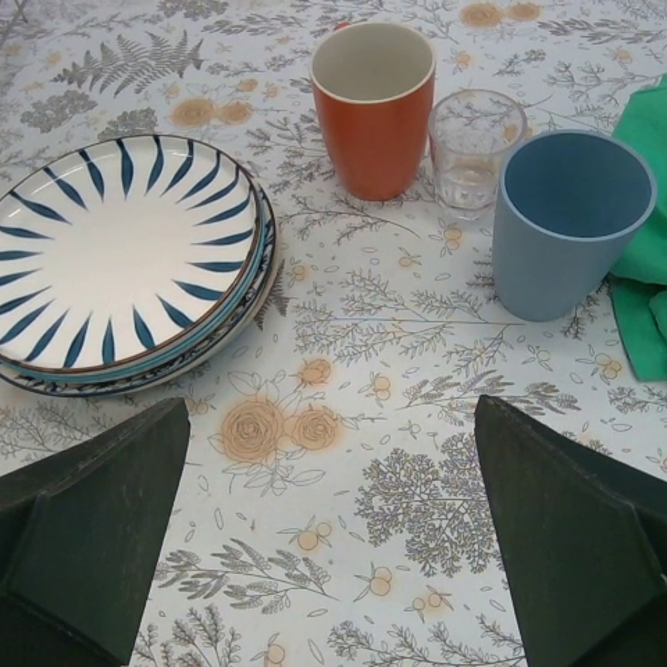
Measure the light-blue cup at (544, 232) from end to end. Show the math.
Actual span ≈ 11.1 cm
Edge pixels: (499, 297), (612, 138)
Apparent span = √((612 - 499)² + (297 - 138)²) = 195 px
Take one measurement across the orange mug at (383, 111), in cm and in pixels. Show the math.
Actual span ≈ 7.4 cm
Edge pixels: (317, 111), (430, 111)
Apparent span = 430 - 317 = 113 px
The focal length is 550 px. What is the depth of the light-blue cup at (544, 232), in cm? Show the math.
Distance from the camera = focal length · actual span / apparent span = 550 · 11.1 / 195 = 31.3 cm
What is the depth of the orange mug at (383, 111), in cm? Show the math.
Distance from the camera = focal length · actual span / apparent span = 550 · 7.4 / 113 = 36.0 cm
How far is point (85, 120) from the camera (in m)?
0.509
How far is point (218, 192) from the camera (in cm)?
38.4
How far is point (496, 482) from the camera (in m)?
0.130
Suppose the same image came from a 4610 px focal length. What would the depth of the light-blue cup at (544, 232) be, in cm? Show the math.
Distance from the camera = focal length · actual span / apparent span = 4610 · 11.1 / 195 = 262.4 cm
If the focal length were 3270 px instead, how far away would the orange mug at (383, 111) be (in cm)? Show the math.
Distance from the camera = focal length · actual span / apparent span = 3270 · 7.4 / 113 = 214.1 cm
